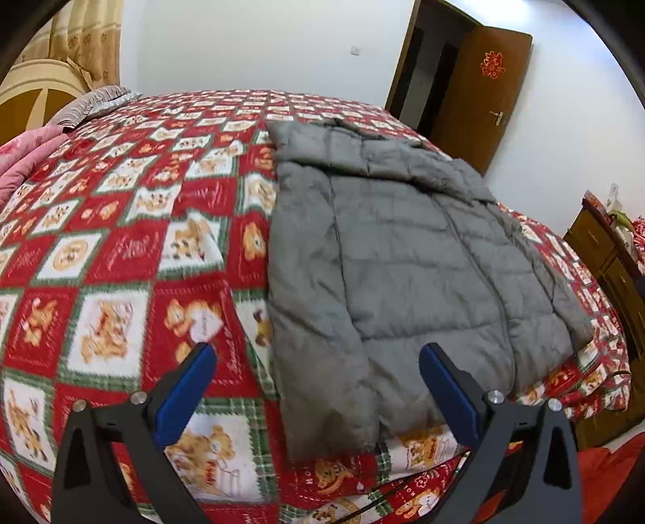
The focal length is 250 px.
(1) Work out which of the surface at (x=194, y=311) and the surface at (x=490, y=137) is closer to the camera.
Solution: The closer one is the surface at (x=194, y=311).
(2) whats closer to the camera the surface at (x=516, y=294) or the surface at (x=321, y=69)
Solution: Going with the surface at (x=516, y=294).
(3) Between the surface at (x=273, y=432) and the surface at (x=209, y=161), what's closest to the camera?
Solution: The surface at (x=273, y=432).
